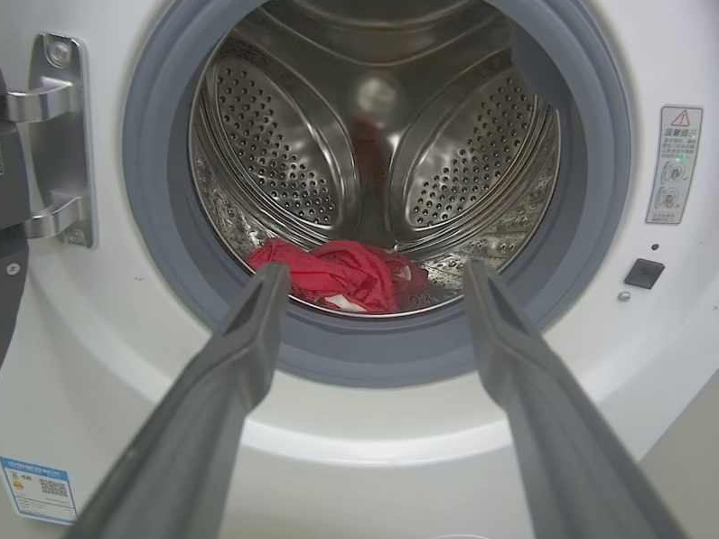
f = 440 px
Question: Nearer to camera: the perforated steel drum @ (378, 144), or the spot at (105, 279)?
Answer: Going with the spot at (105, 279).

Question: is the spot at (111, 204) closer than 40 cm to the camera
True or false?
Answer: True

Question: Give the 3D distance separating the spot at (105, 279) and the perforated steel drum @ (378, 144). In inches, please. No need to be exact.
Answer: Approximately 17 in.

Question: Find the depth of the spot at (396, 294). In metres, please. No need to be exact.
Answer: I'd estimate 0.53 m.

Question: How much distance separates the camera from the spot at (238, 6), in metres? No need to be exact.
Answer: Somewhere near 0.25 m.

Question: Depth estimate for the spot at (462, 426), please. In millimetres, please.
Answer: Estimated at 418 mm.

